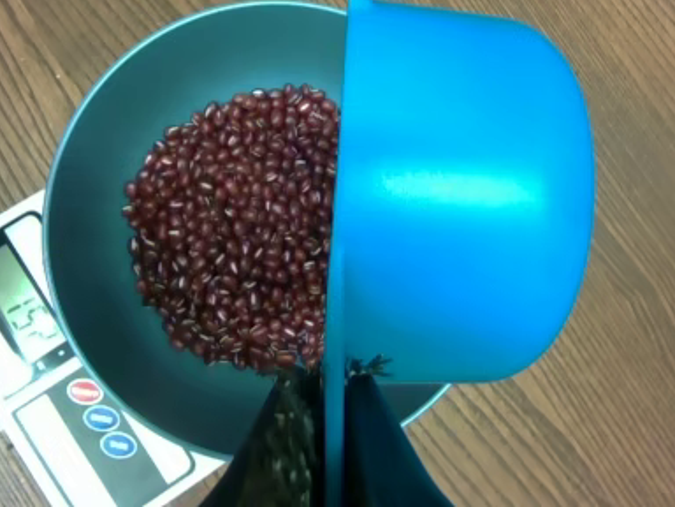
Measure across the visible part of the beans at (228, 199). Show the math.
Actual span ≈ 11.6 cm
Endpoints: (217, 362), (236, 95)
Apparent span = √((236 - 217)² + (362 - 95)²) = 268 px
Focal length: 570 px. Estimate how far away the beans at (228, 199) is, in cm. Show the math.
Depth = focal length · actual span / apparent span = 570 · 11.6 / 268 = 24.7 cm
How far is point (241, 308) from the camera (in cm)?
24.1
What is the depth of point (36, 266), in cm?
25.9
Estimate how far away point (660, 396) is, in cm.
33.7
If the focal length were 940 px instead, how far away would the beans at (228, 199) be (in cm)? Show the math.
Depth = focal length · actual span / apparent span = 940 · 11.6 / 268 = 40.7 cm
